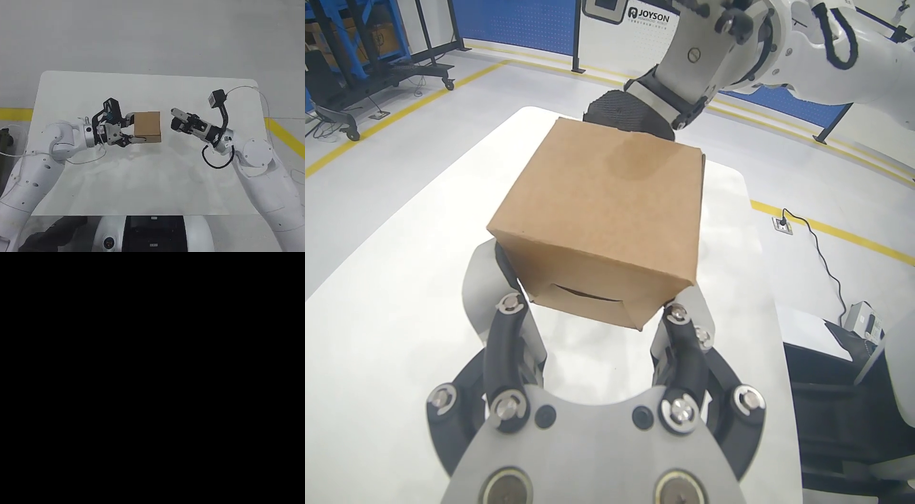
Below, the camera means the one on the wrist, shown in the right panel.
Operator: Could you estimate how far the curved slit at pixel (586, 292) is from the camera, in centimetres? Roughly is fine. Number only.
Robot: 11
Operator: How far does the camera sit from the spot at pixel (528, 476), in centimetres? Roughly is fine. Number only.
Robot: 5
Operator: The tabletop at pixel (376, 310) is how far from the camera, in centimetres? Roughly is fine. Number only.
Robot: 25
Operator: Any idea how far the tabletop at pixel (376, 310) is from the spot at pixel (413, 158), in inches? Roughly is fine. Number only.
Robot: 61
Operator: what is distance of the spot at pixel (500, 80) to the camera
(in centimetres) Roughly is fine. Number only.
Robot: 218
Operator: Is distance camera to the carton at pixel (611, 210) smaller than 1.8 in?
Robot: No
